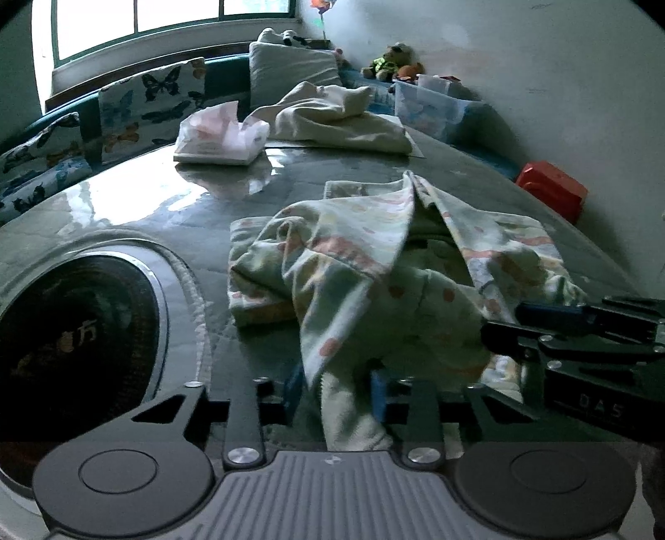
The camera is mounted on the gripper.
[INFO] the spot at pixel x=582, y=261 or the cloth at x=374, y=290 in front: cloth at x=374, y=290
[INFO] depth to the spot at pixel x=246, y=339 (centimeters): 20
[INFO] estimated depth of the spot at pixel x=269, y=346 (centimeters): 19
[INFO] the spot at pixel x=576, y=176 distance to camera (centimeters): 106
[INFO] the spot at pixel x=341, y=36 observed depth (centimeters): 173
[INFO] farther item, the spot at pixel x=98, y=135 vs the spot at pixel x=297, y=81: spot at pixel x=297, y=81
